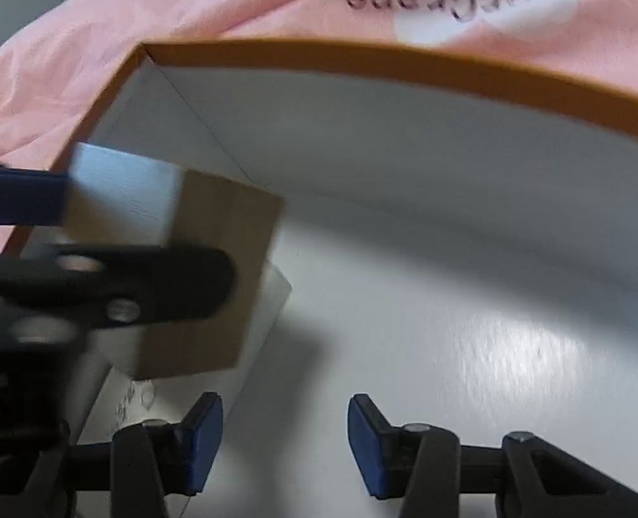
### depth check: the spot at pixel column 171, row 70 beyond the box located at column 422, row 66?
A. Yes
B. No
A

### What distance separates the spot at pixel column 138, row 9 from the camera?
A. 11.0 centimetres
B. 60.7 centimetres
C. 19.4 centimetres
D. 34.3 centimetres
D

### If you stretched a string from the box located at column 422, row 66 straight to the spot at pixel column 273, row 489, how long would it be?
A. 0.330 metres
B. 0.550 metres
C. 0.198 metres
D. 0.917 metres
C

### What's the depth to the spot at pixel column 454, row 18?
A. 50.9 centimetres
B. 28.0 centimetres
B

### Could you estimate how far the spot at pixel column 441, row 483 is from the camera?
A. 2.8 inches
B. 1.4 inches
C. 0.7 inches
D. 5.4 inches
A

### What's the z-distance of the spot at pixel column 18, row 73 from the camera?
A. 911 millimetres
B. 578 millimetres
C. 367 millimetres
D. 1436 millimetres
C

